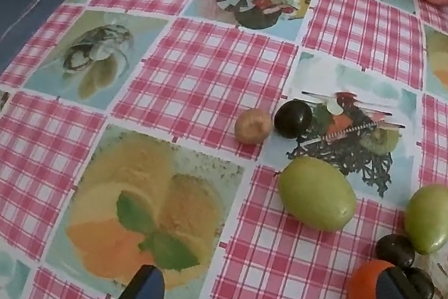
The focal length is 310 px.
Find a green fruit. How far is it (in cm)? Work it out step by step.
Pixel: (316, 193)
Endpoints: (283, 169), (351, 219)
Apparent size = sqrt((351 - 283)^2 + (219 - 169)^2) = 84 px
Real size ≈ 5.1 cm
Depth = focal length * real size / apparent size = 310 * 5.1 / 84 = 18.8 cm
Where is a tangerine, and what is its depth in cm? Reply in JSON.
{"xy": [363, 289], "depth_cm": 16.7}
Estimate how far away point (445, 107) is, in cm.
26.4
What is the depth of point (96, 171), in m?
0.207
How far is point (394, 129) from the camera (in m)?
0.245
